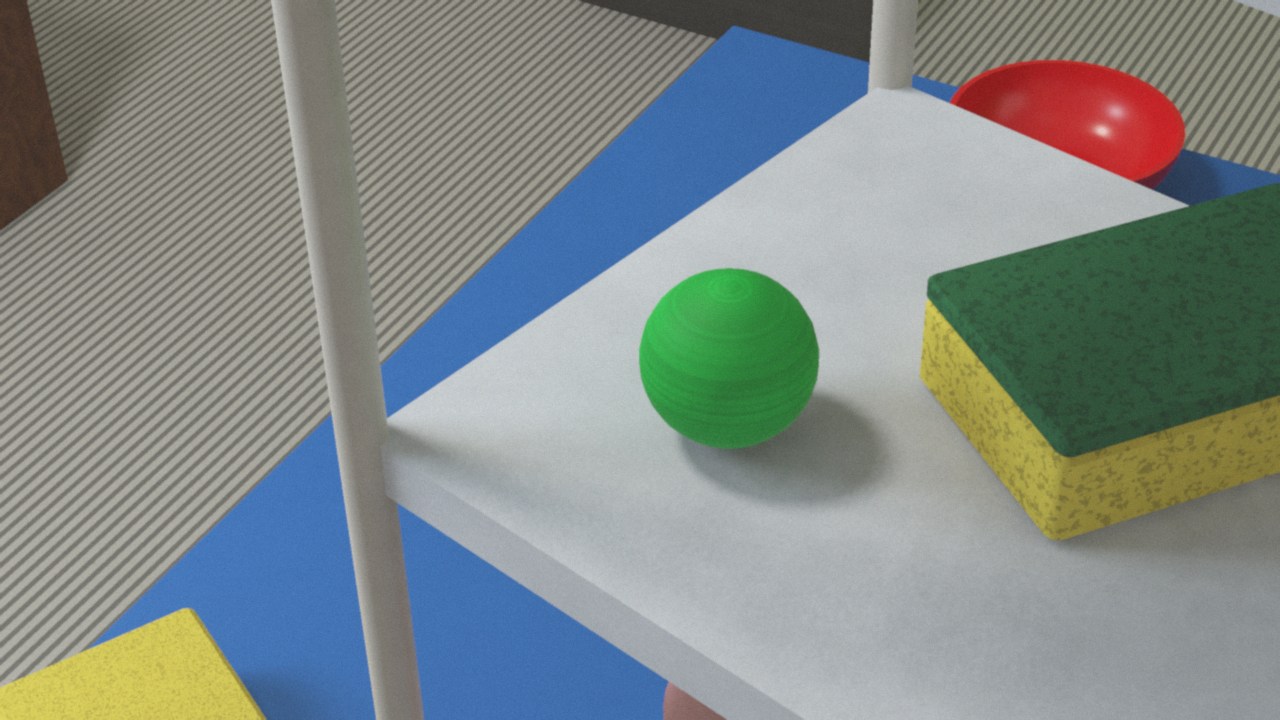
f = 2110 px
What is the depth value of the ball located at (729, 358)? (in centimeters) A rough figure will do. Answer: around 48 centimeters
Okay, the spot at pixel (1006, 90) versus the spot at pixel (1202, 493): which one's closer to the camera? Answer: the spot at pixel (1202, 493)
How long would a straight line from the ball located at (729, 358) to the spot at pixel (467, 101) be? (in centimeters) A rough figure will do. Answer: around 184 centimeters
